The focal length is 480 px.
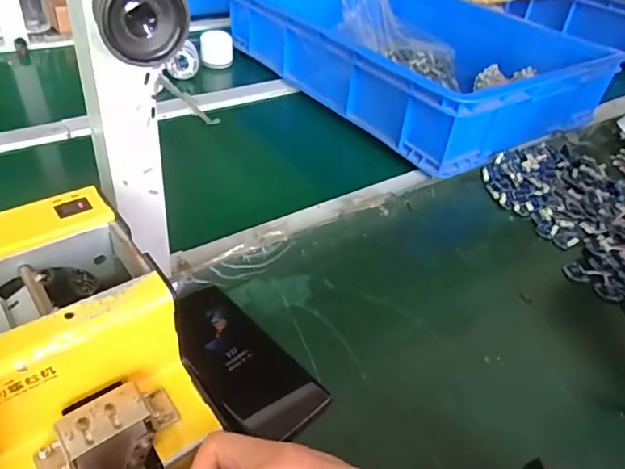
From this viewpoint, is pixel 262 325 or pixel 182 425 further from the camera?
pixel 262 325

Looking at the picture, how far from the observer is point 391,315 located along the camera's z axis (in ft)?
1.57

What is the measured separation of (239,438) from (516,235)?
45.7 centimetres

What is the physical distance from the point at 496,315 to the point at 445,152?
23.9cm

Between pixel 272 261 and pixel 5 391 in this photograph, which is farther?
pixel 272 261

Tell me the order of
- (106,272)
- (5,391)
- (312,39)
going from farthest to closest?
(312,39) > (106,272) > (5,391)

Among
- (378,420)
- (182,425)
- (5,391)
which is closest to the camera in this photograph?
(5,391)

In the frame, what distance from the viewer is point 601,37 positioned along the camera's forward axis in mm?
1131

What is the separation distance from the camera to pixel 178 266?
48.6 centimetres

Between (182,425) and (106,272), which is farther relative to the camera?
(106,272)

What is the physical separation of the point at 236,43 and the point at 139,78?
680 millimetres

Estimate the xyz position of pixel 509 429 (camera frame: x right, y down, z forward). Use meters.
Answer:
(0.161, 0.159, 0.401)

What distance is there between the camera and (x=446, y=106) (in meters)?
0.60

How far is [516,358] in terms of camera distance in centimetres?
45.0

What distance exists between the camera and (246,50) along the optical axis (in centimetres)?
94.5

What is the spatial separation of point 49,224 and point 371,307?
0.976 ft

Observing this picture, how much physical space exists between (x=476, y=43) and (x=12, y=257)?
3.024 ft

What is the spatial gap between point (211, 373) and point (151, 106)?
215 millimetres

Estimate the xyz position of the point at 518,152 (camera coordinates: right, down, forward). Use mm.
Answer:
(302, -120, 717)

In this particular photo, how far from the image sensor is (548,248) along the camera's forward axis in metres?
0.59

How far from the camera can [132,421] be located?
0.863 feet

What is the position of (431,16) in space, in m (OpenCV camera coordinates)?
(0.251, -0.461, 1.026)

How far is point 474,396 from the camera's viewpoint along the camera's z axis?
1.394ft
